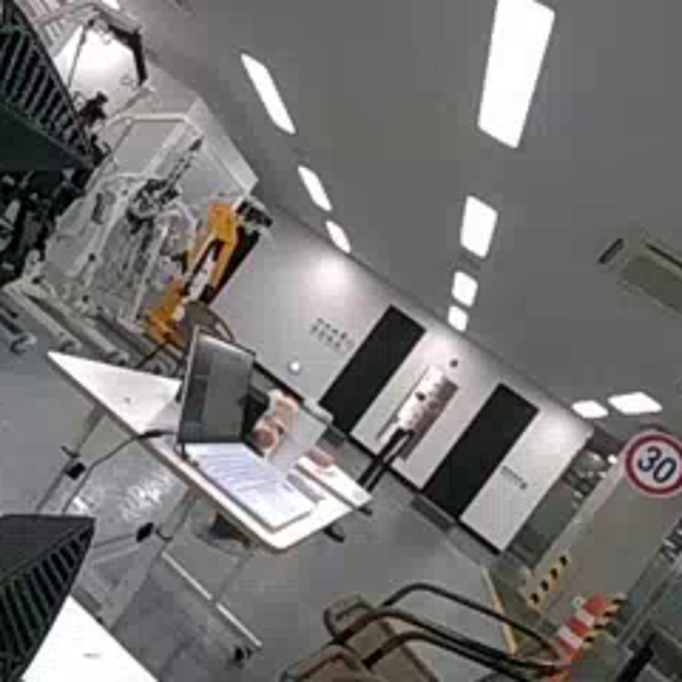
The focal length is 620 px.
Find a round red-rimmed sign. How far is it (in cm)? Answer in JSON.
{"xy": [657, 461], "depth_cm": 437.6}
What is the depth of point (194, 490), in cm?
107.3
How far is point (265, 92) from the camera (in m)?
5.681
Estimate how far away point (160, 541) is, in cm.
116.2
